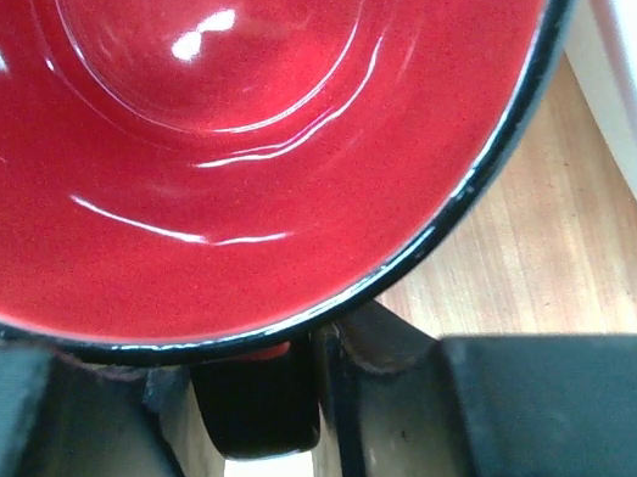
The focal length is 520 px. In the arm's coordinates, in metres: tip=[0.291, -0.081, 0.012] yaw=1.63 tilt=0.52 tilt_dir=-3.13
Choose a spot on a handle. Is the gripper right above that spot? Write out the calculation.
Handle: pixel (253, 388)
Spot straight below the gripper: (251, 257)
Error right in the image ≈ 0.003 m
Error up in the image ≈ 0.012 m, ignoring height (the point only appears below the landing spot because of the viewpoint)
Image right, in the arm's axes = (cos(yaw), sin(yaw)) = (cos(1.63), sin(1.63)) = (-0.059, 0.998)
Image up, in the arm's axes = (-sin(yaw), cos(yaw)) = (-0.998, -0.059)
Move = error right × image right + error up × image up = 0.003 × (-0.059, 0.998) + 0.012 × (-0.998, -0.059) = (-0.012, 0.002) m
New position = tip + move = (0.291, -0.081) + (-0.012, 0.002) = (0.279, -0.079) m
Length of the move = √((-0.012)² + 0.002²) = 0.012 m
Lined up (within 0.02 m)? 0.012 < 0.02, so yes
